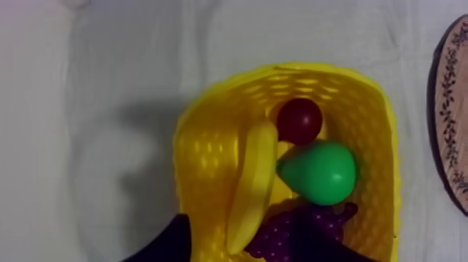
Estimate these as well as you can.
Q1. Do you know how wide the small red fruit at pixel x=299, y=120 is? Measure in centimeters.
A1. around 4.9 centimeters

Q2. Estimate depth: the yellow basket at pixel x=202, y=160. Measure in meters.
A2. around 0.263 meters

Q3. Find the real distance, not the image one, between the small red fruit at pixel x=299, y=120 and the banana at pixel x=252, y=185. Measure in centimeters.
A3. around 8.4 centimeters

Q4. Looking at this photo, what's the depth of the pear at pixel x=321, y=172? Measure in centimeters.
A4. around 25.5 centimeters

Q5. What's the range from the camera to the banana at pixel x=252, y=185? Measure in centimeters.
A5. around 26.6 centimeters

